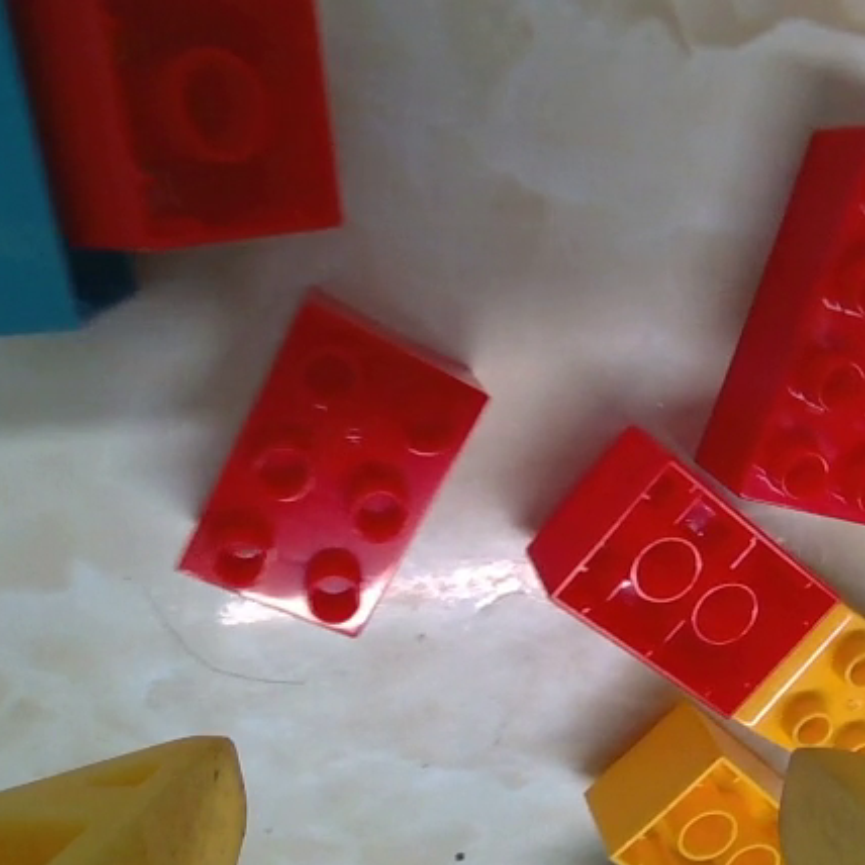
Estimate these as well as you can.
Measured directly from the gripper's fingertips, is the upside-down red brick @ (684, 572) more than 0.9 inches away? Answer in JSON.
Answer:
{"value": true}
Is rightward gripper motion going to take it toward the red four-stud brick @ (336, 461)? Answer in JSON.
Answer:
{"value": false}
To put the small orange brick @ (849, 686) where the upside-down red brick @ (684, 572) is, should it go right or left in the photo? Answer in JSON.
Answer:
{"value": "left"}
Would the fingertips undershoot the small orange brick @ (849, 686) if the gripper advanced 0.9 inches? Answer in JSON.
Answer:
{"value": true}
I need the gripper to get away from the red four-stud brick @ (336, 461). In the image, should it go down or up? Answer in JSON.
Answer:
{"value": "down"}
